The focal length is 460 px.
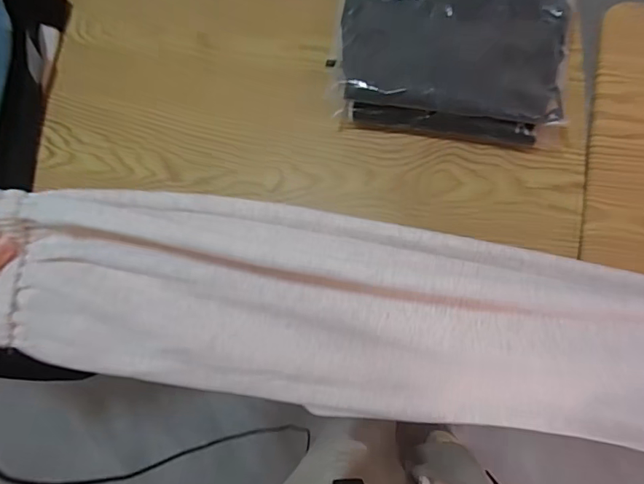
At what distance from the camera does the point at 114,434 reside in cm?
134.8

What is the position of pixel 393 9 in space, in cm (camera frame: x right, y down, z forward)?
(9.9, -30.5, 63.1)

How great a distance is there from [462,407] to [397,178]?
12.66 inches

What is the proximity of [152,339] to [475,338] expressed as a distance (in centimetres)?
32.3

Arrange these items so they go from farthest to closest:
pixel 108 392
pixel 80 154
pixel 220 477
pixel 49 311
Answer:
pixel 108 392 → pixel 220 477 → pixel 80 154 → pixel 49 311

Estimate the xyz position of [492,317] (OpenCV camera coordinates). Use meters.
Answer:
(0.181, 0.080, 0.459)

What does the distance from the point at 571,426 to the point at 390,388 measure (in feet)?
0.699

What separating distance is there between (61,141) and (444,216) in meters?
0.565

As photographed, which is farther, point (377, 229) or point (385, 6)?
point (385, 6)

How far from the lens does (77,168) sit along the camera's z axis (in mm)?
731

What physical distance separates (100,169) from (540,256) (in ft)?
2.035

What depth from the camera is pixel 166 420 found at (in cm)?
137.6

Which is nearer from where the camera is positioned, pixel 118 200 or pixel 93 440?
pixel 118 200

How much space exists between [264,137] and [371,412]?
42.0 centimetres

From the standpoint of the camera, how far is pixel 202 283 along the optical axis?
461 mm

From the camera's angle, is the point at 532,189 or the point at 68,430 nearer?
the point at 532,189

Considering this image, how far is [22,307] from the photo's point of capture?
444 millimetres

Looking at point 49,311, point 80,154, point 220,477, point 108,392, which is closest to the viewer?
point 49,311

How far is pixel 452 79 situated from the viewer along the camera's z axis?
1.973 feet

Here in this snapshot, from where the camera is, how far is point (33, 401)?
4.240 feet

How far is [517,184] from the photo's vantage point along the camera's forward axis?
61.7 centimetres

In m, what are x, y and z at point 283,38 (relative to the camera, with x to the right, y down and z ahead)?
(-0.053, -0.315, 0.770)

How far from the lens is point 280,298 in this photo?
46.9 cm
